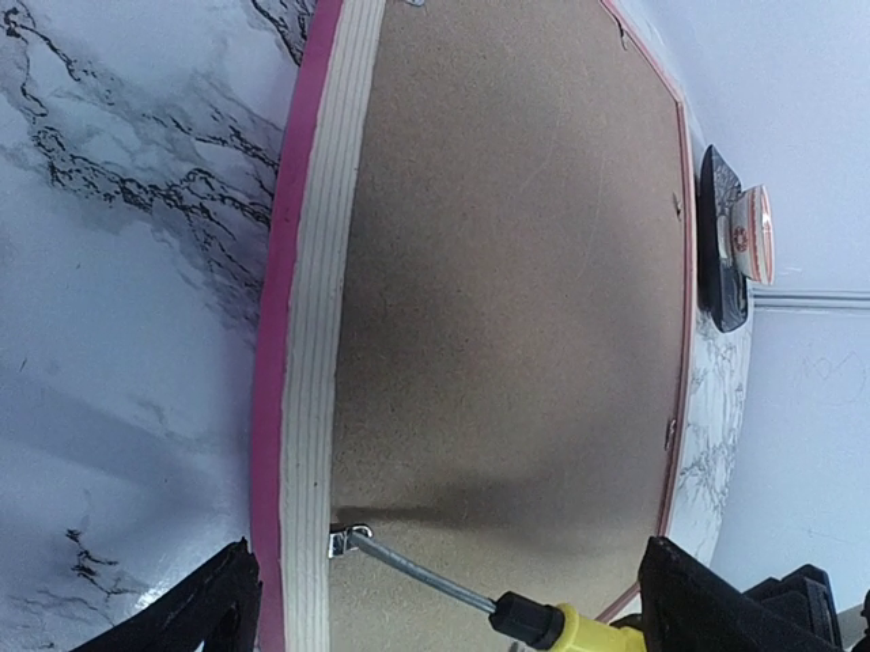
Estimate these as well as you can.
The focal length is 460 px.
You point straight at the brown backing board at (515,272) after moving 2.6cm right and 3.8cm up.
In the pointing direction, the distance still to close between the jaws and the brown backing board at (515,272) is 10.3cm.
